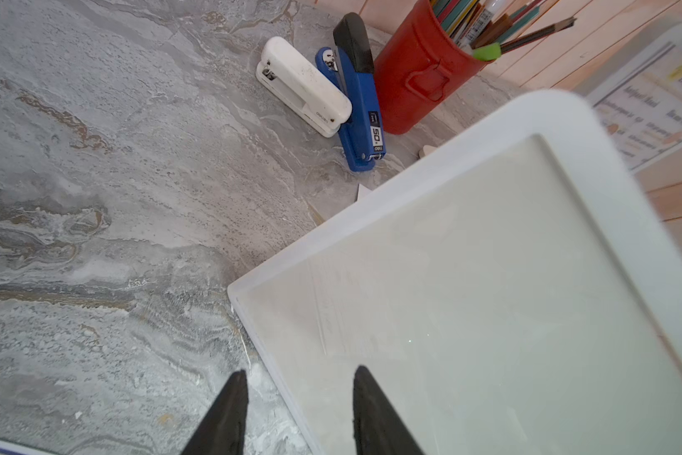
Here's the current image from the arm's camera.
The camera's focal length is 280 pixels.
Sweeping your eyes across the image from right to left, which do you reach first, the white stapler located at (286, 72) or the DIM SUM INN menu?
the DIM SUM INN menu
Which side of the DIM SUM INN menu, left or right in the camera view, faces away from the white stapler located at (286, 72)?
right
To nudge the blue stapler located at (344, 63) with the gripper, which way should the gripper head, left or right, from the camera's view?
right
